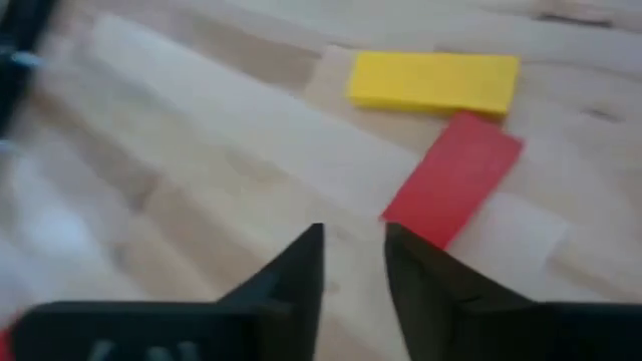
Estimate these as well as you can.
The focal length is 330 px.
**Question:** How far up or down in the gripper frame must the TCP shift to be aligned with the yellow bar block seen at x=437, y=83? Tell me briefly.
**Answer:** I'd say 4.6cm up.

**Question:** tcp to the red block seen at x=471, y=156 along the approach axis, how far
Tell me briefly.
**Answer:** About 3.9cm.

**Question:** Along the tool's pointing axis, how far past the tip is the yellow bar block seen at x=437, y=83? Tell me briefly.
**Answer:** 6.2cm forward.

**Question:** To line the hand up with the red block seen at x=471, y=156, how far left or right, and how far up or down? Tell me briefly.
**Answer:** Shift 5.4cm to the right and 1.7cm up.

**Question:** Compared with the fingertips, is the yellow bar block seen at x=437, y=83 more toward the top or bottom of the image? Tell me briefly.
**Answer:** The yellow bar block seen at x=437, y=83 is closer to the top edge than the fingertips.

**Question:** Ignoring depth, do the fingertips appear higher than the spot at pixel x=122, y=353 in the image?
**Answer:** Yes.

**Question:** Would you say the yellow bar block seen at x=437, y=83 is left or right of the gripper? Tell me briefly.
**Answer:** Going by the photo, right.

